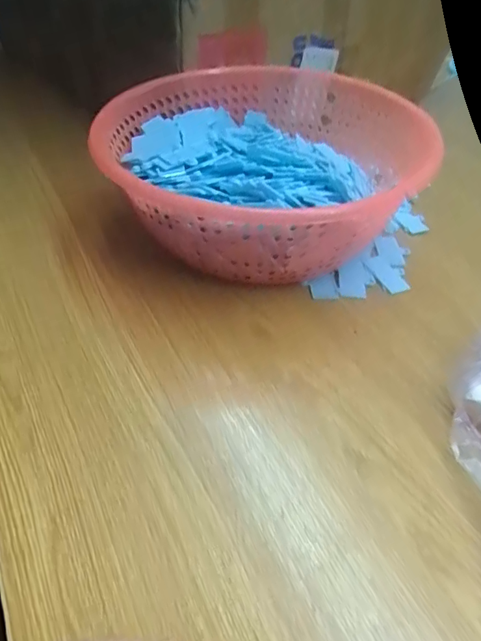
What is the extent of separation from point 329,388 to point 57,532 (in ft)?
0.709

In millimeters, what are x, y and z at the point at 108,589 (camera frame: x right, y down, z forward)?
(-72, 145, 267)

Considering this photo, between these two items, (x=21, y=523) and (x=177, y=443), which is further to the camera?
(x=177, y=443)

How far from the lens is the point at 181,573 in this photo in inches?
10.99

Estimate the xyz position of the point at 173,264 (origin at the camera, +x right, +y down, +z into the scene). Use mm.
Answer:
(-64, -54, 477)

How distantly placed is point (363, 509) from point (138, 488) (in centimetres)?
14.4

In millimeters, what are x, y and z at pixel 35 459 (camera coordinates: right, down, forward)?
(-132, 90, 318)

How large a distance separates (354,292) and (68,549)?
333 millimetres

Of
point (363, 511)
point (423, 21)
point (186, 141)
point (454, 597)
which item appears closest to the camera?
point (454, 597)

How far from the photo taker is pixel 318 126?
0.624m

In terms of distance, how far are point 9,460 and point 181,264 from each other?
231mm

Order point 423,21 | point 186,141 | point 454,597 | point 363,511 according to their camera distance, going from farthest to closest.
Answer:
point 423,21 → point 186,141 → point 363,511 → point 454,597

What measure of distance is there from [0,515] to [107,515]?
0.205ft

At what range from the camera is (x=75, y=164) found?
0.683m

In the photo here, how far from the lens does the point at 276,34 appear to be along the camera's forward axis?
686 mm

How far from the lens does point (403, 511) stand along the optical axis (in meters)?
0.315

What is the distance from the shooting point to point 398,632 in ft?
0.856

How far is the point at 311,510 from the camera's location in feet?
1.020

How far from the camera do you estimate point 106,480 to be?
314mm

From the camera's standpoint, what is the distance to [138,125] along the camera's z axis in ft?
1.790

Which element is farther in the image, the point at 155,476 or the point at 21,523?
the point at 155,476

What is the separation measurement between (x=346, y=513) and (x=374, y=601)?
0.171 feet

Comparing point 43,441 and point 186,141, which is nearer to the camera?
point 43,441
